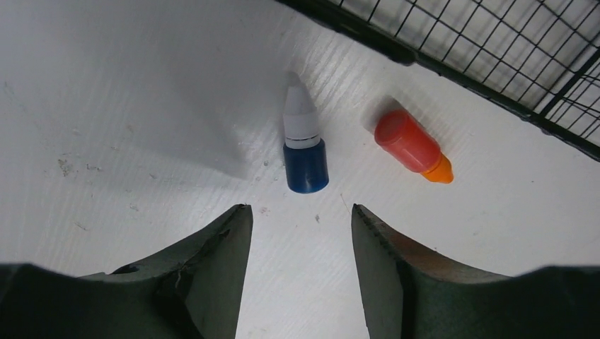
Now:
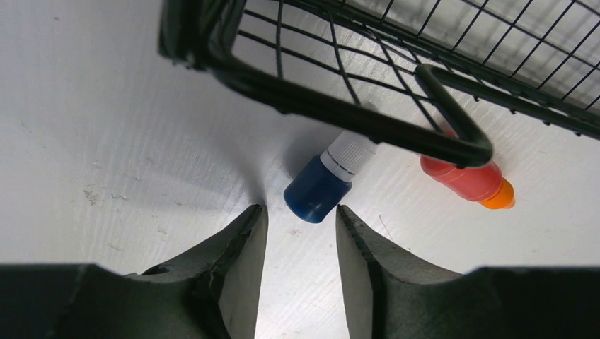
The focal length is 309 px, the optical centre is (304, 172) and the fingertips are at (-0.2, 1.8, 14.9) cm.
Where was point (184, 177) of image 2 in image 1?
[162, 147]
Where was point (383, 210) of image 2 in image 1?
[343, 188]
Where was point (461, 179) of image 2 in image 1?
[407, 149]
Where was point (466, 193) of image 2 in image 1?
[411, 164]
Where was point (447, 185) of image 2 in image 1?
[394, 155]
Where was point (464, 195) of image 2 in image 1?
[409, 166]
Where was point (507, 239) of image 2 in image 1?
[450, 219]
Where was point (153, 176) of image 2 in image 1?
[131, 145]
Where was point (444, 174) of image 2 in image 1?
[392, 143]
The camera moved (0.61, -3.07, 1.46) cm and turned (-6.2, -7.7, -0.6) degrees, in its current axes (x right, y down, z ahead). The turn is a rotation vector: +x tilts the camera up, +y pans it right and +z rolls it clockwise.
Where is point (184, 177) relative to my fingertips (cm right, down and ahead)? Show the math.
Match in image 1: (162, 147)
Lens distortion: small
With the camera's turn undone = (162, 147) rotated by (6.2, 7.7, 0.6) degrees = (208, 114)
Parallax in y = 114 - 177 = -63 px
Pixels from centre = 114 - 172 = -58 px
Depth = (focal length * move down - pixels from centre * move ahead) / parallax = (309 * (-3.07) - (-58) * 1.46) / (-63) = (-948.63 - (-84.68)) / (-63) = -863.95 / (-63) = 13.7 cm
Right of the camera = (x - centre x) * depth / focal length = (184 - 304) * 13.7 / 309 = -5.3 cm
Down from the camera = (y - centre y) * depth / focal length = (177 - 172) * 13.7 / 309 = 0.2 cm
From the fingertips = (right, down, depth) - fingertips = (-5.3, 0.2, 13.7) - (-0.2, 1.8, 14.9) = (-5.1, -1.6, -1.2) cm
Is that point where the fingertips would close? no
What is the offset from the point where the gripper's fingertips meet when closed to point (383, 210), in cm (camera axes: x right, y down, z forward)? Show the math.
Match in image 1: (343, 188)
Lens distortion: small
With the camera's turn undone = (343, 188) rotated by (6.2, 7.7, 0.6) degrees = (386, 155)
Parallax in y = 155 - 210 = -55 px
Pixels from centre = 155 - 172 = -17 px
Depth = (focal length * move down - pixels from centre * move ahead) / parallax = (309 * (-3.07) - (-17) * 1.46) / (-55) = (-948.63 - (-24.82)) / (-55) = -923.81 / (-55) = 16.8 cm
Right of the camera = (x - centre x) * depth / focal length = (383 - 304) * 16.8 / 309 = 4.3 cm
Down from the camera = (y - centre y) * depth / focal length = (210 - 172) * 16.8 / 309 = 2.1 cm
From the fingertips = (right, down, depth) - fingertips = (4.3, 2.1, 16.8) - (-0.2, 1.8, 14.9) = (4.5, 0.3, 1.9) cm
Is that point where the fingertips would close? maybe
